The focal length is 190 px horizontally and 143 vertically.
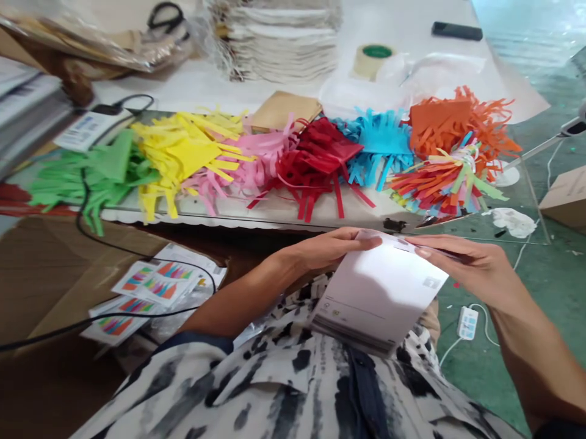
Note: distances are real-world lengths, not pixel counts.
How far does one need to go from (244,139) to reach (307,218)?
25.5 cm

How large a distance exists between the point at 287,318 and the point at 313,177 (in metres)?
0.415

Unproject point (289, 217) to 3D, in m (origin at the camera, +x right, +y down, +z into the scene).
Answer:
(-0.003, -0.004, 0.372)

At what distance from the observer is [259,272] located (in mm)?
295

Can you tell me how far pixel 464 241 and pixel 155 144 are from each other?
541 millimetres

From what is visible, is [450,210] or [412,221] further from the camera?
[412,221]

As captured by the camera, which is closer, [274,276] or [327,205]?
[274,276]

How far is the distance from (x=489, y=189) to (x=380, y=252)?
254mm

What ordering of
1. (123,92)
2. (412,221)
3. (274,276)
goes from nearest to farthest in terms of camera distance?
(274,276) < (412,221) < (123,92)

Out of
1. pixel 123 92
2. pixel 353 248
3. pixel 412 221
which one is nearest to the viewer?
pixel 353 248

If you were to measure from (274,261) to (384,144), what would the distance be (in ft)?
1.183

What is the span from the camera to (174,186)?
1.369ft

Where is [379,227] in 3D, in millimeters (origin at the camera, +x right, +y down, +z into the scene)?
(161, 19, 332)

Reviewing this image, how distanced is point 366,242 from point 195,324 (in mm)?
279

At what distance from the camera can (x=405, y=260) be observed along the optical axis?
25.2 cm

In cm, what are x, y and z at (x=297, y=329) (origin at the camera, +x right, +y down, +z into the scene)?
(1.1, 26.7, 35.8)

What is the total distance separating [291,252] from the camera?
0.280 meters

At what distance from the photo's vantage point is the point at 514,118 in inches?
13.67

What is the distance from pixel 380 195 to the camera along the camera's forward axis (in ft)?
1.155

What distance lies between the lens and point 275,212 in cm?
38.2

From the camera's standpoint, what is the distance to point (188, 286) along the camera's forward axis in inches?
34.40

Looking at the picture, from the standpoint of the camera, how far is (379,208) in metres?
0.341
